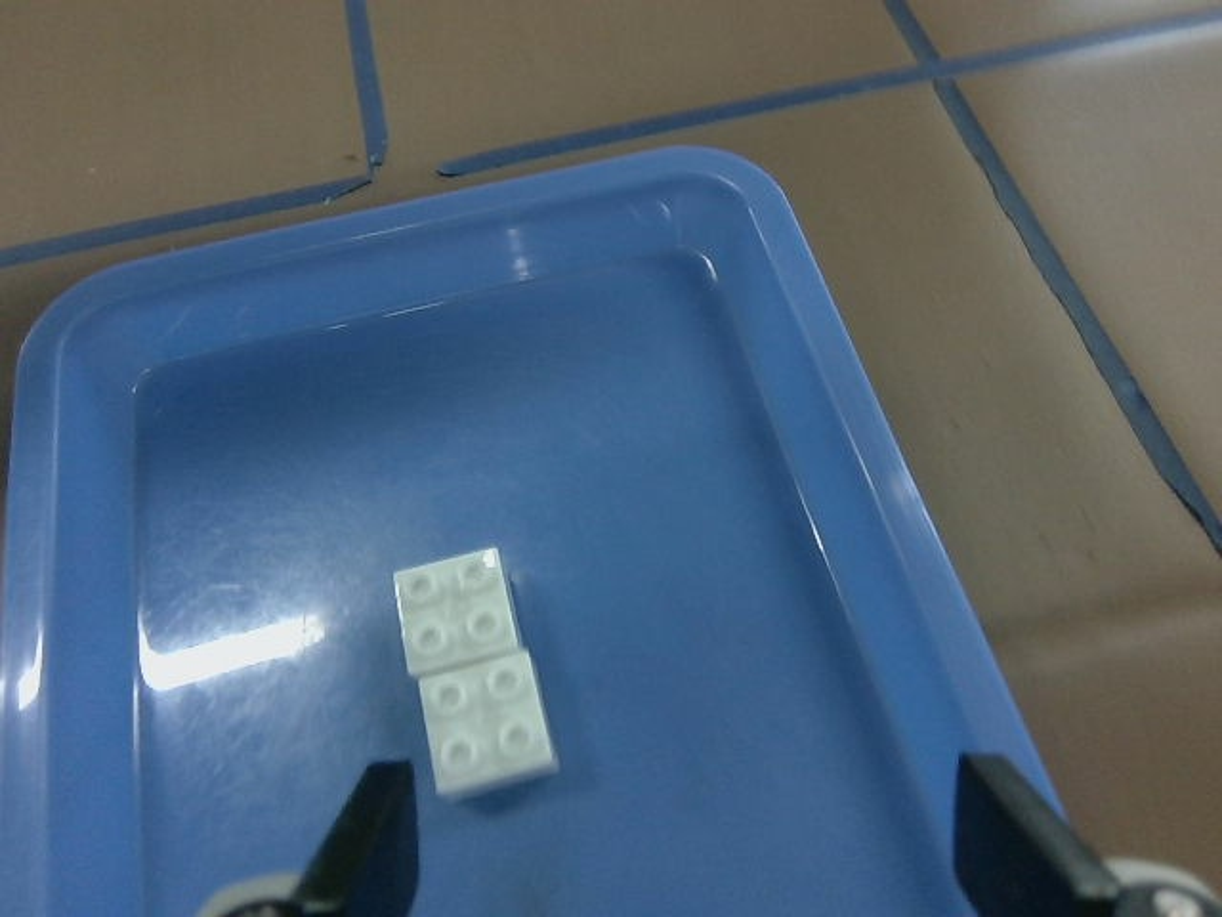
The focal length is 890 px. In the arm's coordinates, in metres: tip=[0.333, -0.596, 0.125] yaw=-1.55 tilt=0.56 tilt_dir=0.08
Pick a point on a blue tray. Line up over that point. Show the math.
Blue tray: at (587, 371)
Spot straight below the gripper: (674, 821)
Gap right in the image ≈ -0.026 m
Gap up in the image ≈ 0.158 m
Image right, in the arm's axes = (cos(yaw), sin(yaw)) = (cos(-1.55), sin(-1.55)) = (0.021, -1.000)
Image up, in the arm's axes = (-sin(yaw), cos(yaw)) = (1.000, 0.021)
Move = gap right · image right + gap up · image up = -0.026 · (0.021, -1.000) + 0.158 · (1.000, 0.021) = (0.157, 0.029) m
Goal = tip + move = (0.333, -0.596) + (0.157, 0.029) = (0.490, -0.567) m
Distance to move = √(0.157² + 0.029²) = 0.160 m
Already lined up (within 0.02 m)? 0.160 ≥ 0.02, so no
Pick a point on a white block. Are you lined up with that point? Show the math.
White block: at (485, 721)
Spot straight below the gripper: (674, 821)
Gap right in the image ≈ -0.053 m
Gap up in the image ≈ 0.026 m
Image right, in the arm's axes = (cos(yaw), sin(yaw)) = (cos(-1.55), sin(-1.55)) = (0.021, -1.000)
Image up, in the arm's axes = (-sin(yaw), cos(yaw)) = (1.000, 0.021)
Move = gap right · image right + gap up · image up = -0.053 · (0.021, -1.000) + 0.026 · (1.000, 0.021) = (0.025, 0.054) m
Goal = tip + move = (0.333, -0.596) + (0.025, 0.054) = (0.358, -0.542) m
Distance to move = √(0.025² + 0.054²) = 0.060 m
Lined up (within 0.02 m)? 0.060 ≥ 0.02, so no
